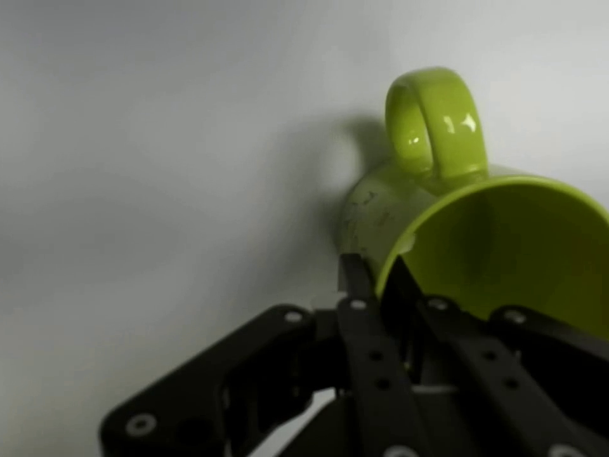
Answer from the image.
is the camera less than 10 centimeters away from pixel 62,146
Answer: No.
Find which of pixel 169,357 and pixel 94,145 lies farther from the camera. Reply in plain English.
Answer: Pixel 169,357, it's more distant.
Compute the norm of the vector from pixel 84,19 to pixel 559,59. Report lengths in cm. Reply in plain English.
Answer: Looks like 21.8 centimeters.
Estimate the camera's range to pixel 559,59. Report lengths in cm. Reply in plain English.
Answer: Looks like 22.3 centimeters.
Order pixel 84,19 and pixel 221,308 by distance to the camera: which is closest? Reply in plain English.
Answer: Pixel 84,19 is closest.
Pixel 224,207 — depth? Report lengths in cm. Reply in plain English.
Answer: Somewhere near 23.2 centimeters.
